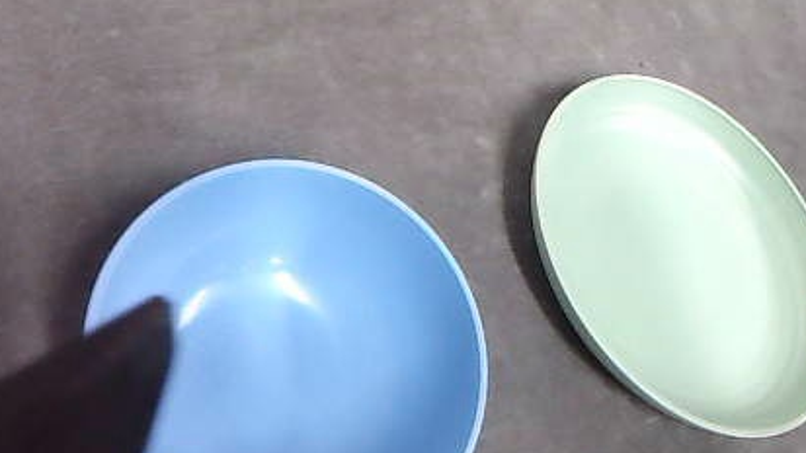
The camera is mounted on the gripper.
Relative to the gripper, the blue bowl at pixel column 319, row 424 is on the left.
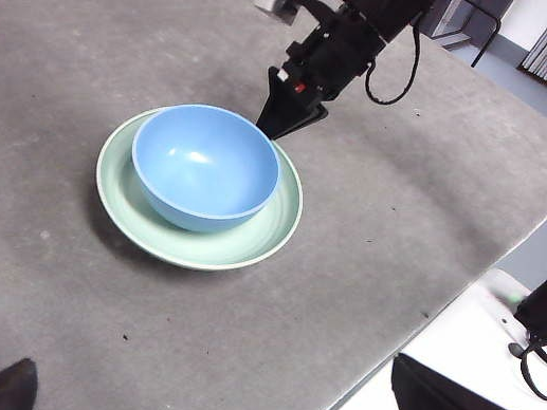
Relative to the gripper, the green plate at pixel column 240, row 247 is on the right.
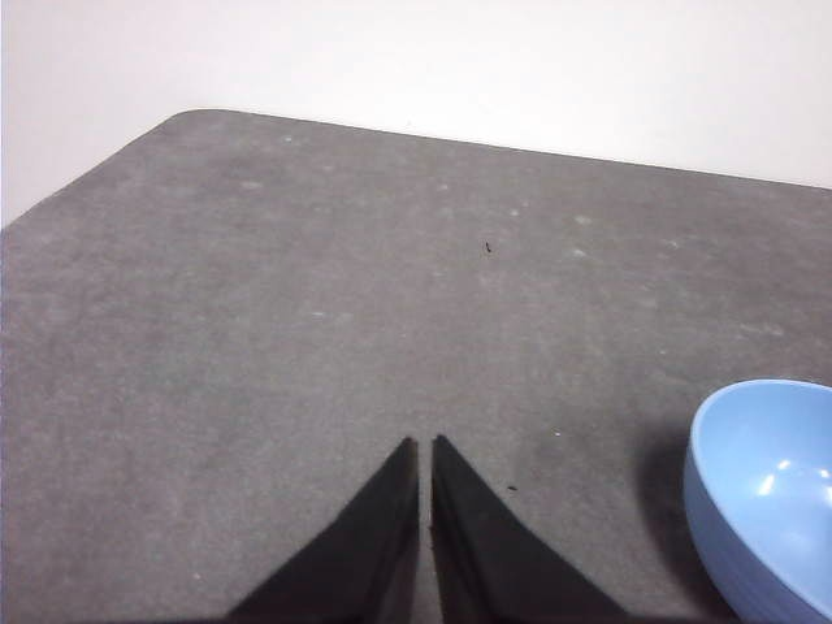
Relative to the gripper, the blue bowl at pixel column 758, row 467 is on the right.
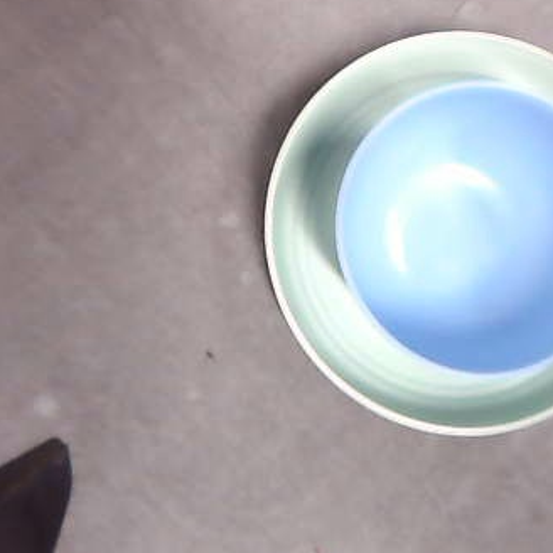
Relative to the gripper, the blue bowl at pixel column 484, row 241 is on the right.
